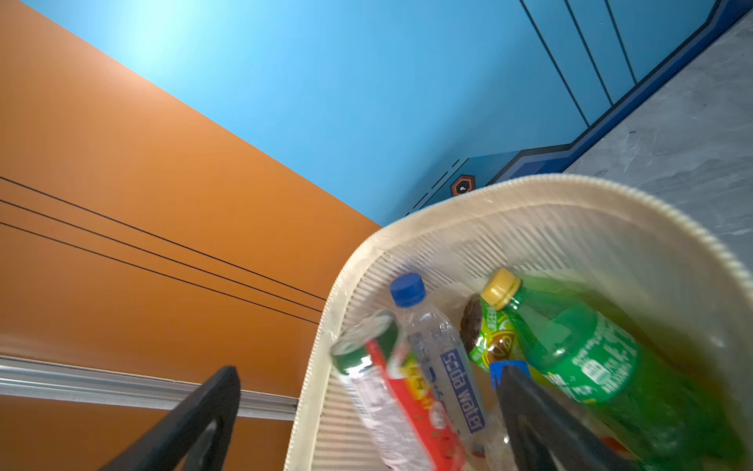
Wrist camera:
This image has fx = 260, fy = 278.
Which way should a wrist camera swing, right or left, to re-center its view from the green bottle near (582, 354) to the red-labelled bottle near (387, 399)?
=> left
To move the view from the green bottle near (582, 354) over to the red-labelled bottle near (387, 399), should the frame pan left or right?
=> left
